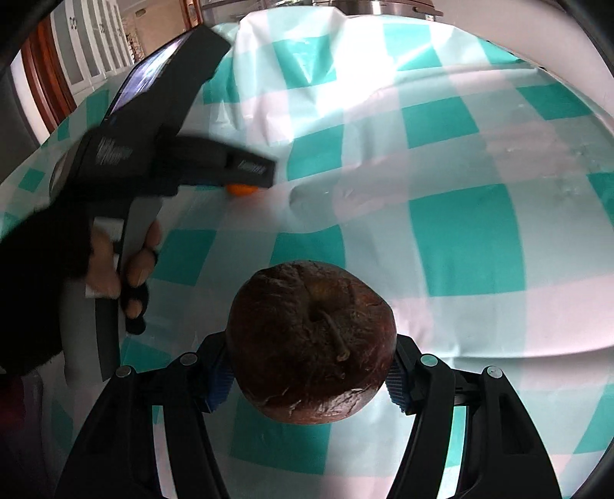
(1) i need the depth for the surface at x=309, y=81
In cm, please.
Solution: 19.3 centimetres
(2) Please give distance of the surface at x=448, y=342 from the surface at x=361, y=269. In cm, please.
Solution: 7.3 centimetres
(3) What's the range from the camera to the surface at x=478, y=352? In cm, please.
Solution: 9.6 centimetres
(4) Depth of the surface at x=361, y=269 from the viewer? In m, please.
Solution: 0.153 metres
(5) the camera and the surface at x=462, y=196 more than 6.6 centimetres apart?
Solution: yes
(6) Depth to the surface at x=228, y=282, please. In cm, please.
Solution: 16.3 centimetres
